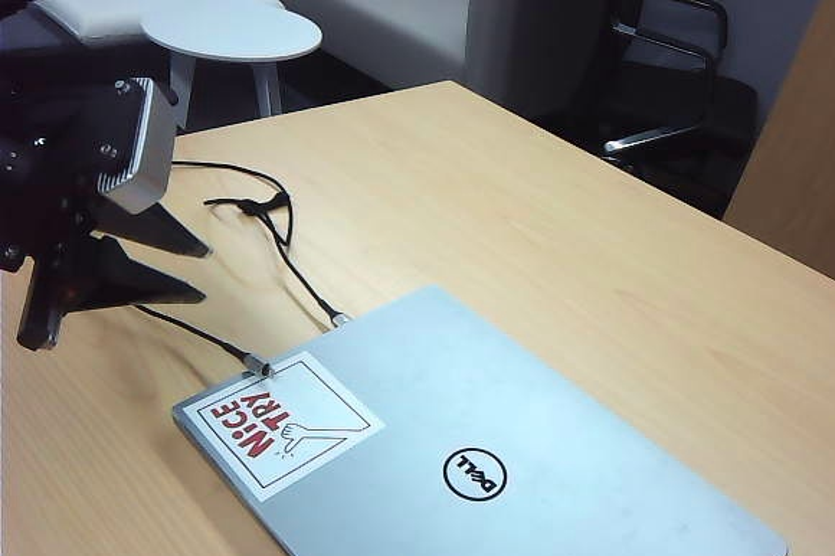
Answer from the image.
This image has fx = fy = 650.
### Which way along the image's horizontal axis does the silver laptop need to go to meet the red-and-white sticker? Reply with left or right.
left

### Check this for me: is the red-and-white sticker wider than 7 cm?
yes

